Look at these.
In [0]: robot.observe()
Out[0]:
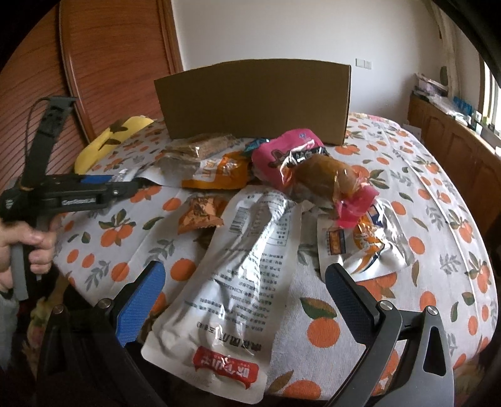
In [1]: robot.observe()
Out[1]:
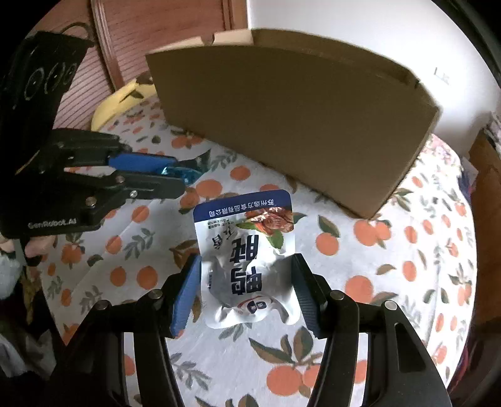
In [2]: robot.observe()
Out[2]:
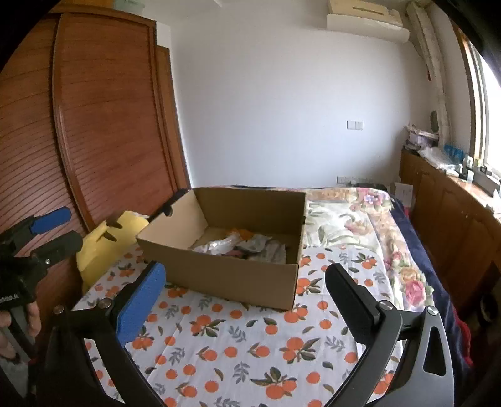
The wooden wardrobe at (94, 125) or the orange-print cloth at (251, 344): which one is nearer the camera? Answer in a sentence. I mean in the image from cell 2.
Of the wooden wardrobe at (94, 125) and the orange-print cloth at (251, 344), the shallower in depth is the orange-print cloth.
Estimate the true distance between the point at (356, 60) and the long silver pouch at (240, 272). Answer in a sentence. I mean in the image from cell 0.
The segment joining the point at (356, 60) and the long silver pouch at (240, 272) has a length of 84.2 in.
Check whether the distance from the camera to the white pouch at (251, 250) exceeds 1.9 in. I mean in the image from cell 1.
Yes
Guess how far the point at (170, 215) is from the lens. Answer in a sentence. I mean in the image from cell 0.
The camera is separated from the point at (170, 215) by 7.1 in.
